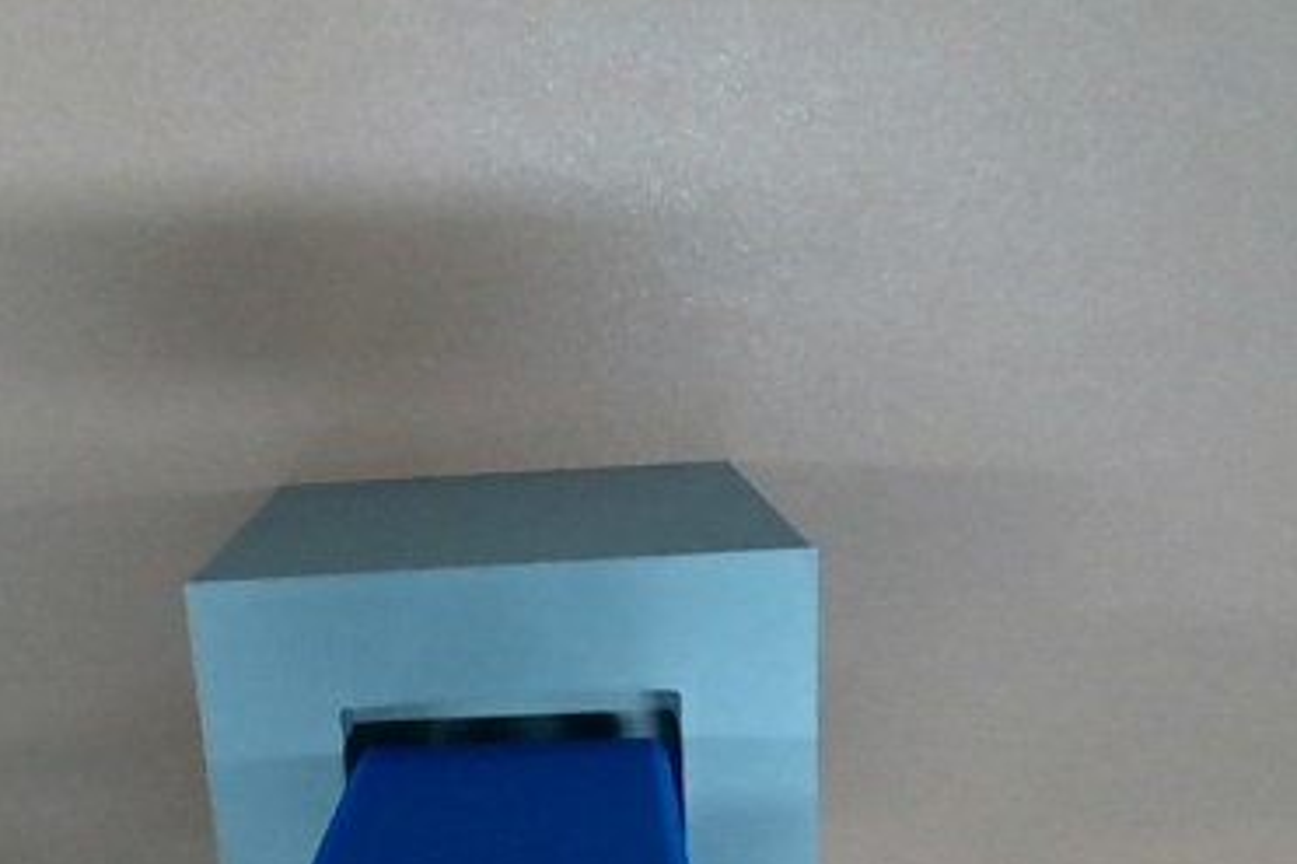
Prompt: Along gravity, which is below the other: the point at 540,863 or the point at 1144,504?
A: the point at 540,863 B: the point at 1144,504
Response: B

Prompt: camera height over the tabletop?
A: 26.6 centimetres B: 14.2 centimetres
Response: A

